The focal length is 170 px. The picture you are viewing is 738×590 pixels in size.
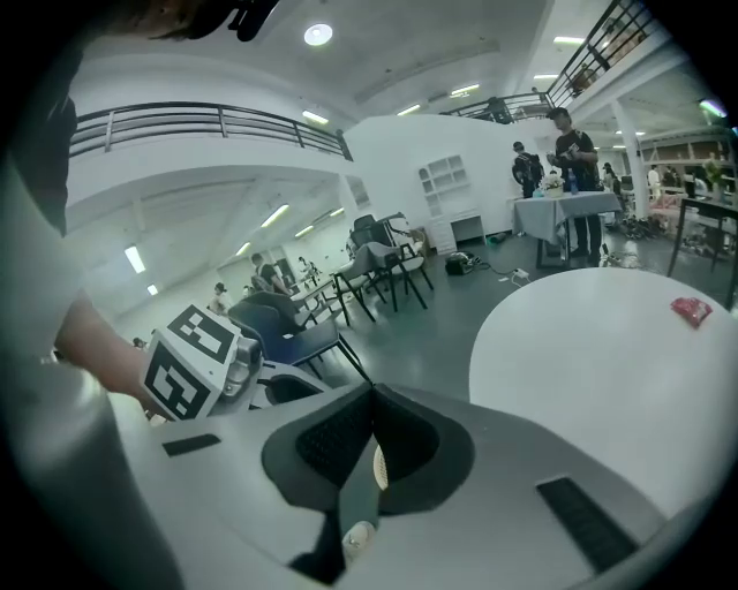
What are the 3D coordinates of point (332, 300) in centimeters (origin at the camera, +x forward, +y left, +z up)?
(299.9, 67.3, -8.3)

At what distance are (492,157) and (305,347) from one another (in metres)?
4.822

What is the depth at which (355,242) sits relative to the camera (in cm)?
259.5

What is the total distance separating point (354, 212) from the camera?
12.251 feet

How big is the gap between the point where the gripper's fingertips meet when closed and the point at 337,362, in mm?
1544

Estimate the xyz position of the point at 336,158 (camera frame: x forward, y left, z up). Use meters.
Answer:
(3.275, 0.785, 3.078)

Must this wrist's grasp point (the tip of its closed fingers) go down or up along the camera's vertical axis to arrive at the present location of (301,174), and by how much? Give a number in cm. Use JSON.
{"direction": "up", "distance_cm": 234.3}

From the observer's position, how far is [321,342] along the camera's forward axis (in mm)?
998

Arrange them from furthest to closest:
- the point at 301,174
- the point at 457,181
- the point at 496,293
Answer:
the point at 457,181 → the point at 301,174 → the point at 496,293

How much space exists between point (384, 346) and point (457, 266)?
157.0 centimetres

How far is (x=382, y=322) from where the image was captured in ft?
6.252

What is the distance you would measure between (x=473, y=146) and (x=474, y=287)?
3.456 meters

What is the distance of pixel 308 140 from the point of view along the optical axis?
300.1 cm

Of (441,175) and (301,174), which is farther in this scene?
(441,175)

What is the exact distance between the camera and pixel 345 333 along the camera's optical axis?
6.485ft

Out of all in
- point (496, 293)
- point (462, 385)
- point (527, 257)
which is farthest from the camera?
point (527, 257)

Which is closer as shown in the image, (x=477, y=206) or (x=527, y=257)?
(x=527, y=257)

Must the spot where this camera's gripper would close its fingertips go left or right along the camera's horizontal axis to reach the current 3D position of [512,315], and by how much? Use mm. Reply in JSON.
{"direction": "right", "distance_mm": 250}

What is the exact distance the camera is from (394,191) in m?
3.880

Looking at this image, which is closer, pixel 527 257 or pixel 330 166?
pixel 527 257

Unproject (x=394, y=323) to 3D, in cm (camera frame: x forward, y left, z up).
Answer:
(178.2, -24.7, -28.9)

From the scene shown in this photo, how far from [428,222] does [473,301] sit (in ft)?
9.705

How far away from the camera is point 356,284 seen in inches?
78.32

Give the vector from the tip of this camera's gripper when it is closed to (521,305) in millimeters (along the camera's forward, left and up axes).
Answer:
(150, -279, 34)

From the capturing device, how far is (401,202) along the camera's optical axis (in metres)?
3.933

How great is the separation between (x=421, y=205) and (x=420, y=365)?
3822mm

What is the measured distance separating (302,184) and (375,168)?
6.047 feet
